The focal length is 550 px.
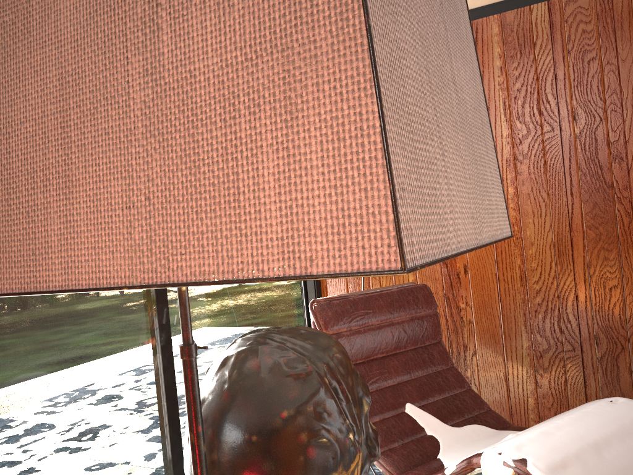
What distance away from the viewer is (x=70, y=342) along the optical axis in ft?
4.89

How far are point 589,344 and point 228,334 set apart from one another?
146 centimetres

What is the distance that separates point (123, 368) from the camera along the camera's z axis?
164cm

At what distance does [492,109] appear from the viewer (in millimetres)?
2348

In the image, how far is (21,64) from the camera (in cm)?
36

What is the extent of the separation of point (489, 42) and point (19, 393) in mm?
2151

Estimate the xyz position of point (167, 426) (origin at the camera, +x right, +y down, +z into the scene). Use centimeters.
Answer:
(-48, 61, 178)

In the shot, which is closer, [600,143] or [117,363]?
[117,363]

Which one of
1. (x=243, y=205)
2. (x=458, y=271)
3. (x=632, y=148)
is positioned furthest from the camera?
(x=458, y=271)

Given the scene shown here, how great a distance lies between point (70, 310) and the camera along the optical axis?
4.91 ft

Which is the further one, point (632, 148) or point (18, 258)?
point (632, 148)

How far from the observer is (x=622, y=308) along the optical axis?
2.16 m

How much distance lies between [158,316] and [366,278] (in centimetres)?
116

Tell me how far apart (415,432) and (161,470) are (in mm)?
828

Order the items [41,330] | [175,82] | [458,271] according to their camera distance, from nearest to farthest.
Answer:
[175,82]
[41,330]
[458,271]

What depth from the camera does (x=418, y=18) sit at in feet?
1.08

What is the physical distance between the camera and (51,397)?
1.43m

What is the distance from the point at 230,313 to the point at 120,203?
75.9 inches

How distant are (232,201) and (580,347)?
2.31m

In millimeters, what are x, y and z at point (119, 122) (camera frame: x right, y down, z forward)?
(-112, -66, 313)

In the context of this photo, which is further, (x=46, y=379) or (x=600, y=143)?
(x=600, y=143)

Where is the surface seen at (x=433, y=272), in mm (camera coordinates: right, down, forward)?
(535, 160, 2504)

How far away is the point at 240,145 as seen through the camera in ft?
0.90
